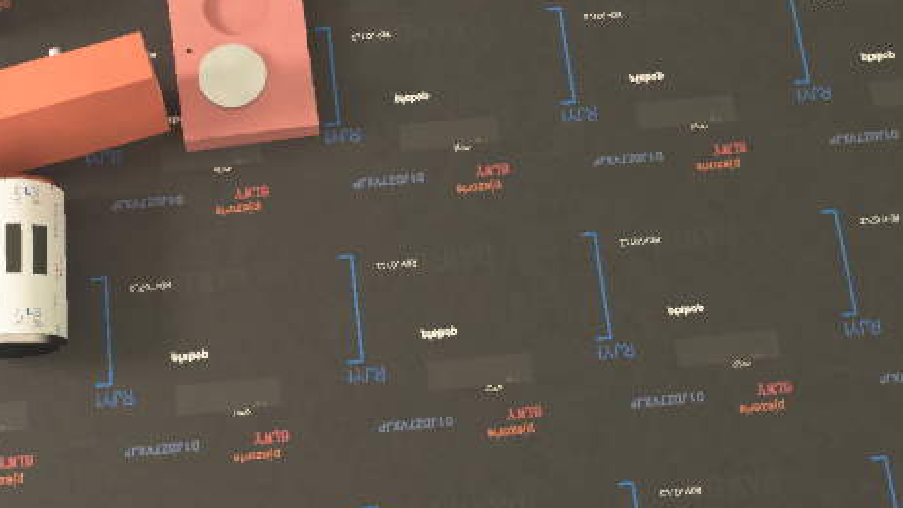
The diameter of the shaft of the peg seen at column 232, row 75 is 5 centimeters.
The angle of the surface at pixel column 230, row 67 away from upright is 90°.
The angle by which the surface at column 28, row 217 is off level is 33°.
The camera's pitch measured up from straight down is 14°.
